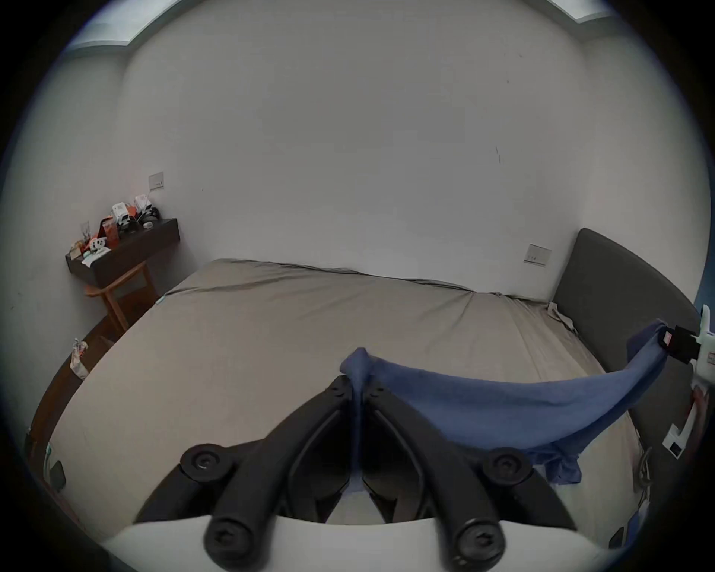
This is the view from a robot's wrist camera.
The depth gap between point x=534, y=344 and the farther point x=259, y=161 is 13.0 centimeters.
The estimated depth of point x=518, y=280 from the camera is 92.4 centimeters.
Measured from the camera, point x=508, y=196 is 73.0 centimeters away.
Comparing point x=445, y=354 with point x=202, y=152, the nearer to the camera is point x=445, y=354.
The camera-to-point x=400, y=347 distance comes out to 60.4 centimeters.
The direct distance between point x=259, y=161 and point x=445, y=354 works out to 103.2 centimeters.
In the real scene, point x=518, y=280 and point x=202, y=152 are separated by 175.0 centimeters, point to point.
